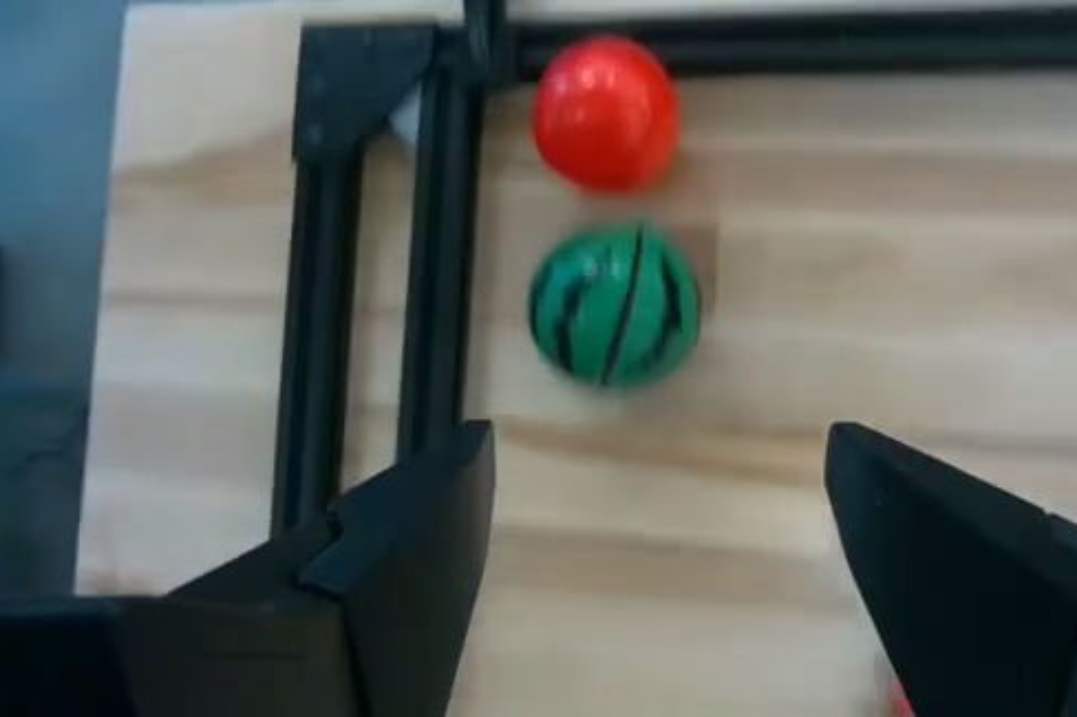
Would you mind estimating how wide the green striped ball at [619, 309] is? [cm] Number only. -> 5.8
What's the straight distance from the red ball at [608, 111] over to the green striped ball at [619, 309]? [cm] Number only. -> 7.3
